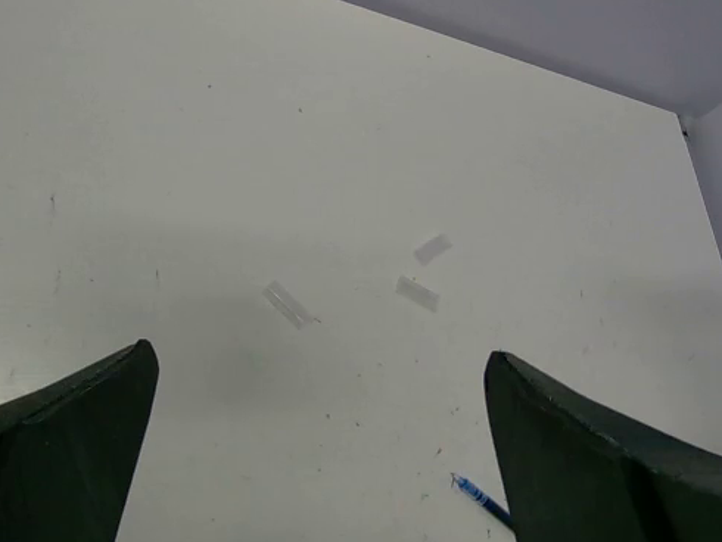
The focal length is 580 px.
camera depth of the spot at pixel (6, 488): 3.2 inches
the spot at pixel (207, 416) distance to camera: 15.4 inches
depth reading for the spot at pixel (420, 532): 17.3 inches
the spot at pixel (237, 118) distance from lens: 19.1 inches
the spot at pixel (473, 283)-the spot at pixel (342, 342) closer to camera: the spot at pixel (342, 342)
